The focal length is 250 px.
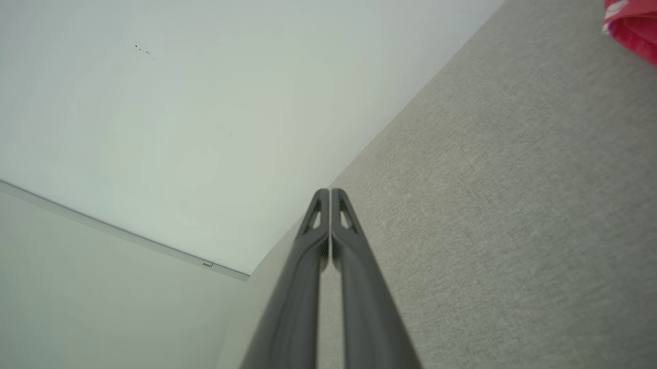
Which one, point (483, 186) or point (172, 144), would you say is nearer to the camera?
point (483, 186)

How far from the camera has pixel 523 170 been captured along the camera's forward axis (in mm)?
186

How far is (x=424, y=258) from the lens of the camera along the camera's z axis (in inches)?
8.77

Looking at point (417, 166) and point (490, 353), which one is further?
point (417, 166)

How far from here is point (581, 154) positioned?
0.522 ft

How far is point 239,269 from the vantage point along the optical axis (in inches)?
43.35

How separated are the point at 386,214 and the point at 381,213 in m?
0.012

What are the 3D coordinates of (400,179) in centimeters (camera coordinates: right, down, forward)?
(9.0, -0.2, 31.1)

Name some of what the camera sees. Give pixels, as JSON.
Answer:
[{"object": "garment", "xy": [634, 25]}]

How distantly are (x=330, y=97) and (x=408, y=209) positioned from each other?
42.5 cm

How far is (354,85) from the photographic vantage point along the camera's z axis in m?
0.594

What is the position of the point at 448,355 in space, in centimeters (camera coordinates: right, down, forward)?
(8.5, 12.3, 17.2)

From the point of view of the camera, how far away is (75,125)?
703mm

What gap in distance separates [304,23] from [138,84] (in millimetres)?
450

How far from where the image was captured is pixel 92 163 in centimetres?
77.2

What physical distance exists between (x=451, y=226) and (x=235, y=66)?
0.578 metres

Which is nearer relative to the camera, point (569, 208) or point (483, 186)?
point (569, 208)

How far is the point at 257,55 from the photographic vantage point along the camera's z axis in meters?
0.567
